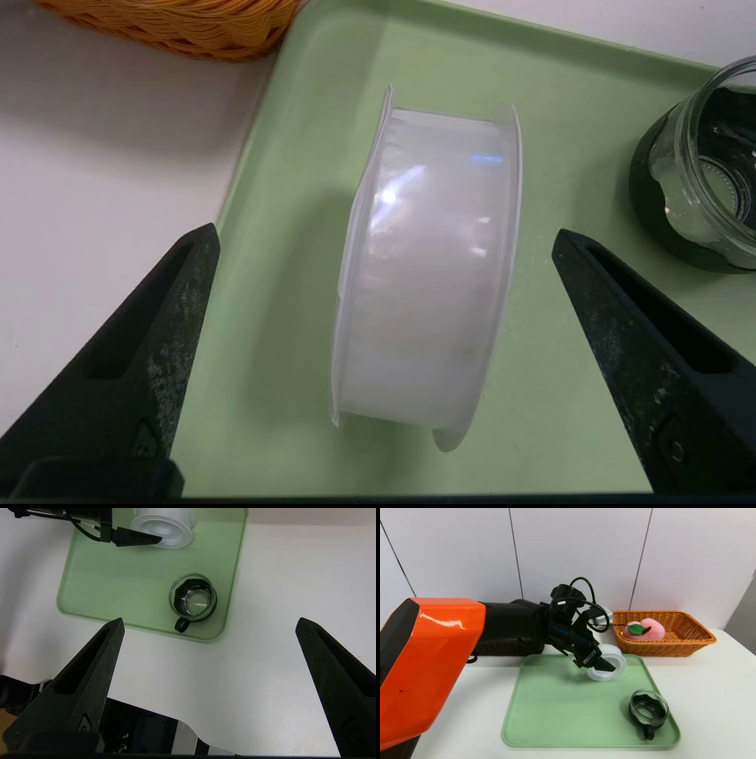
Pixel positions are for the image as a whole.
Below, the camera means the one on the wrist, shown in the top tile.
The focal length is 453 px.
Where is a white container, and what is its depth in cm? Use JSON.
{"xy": [429, 279], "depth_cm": 9.8}
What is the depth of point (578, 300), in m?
0.112
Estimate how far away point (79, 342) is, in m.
0.198
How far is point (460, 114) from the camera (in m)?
0.215
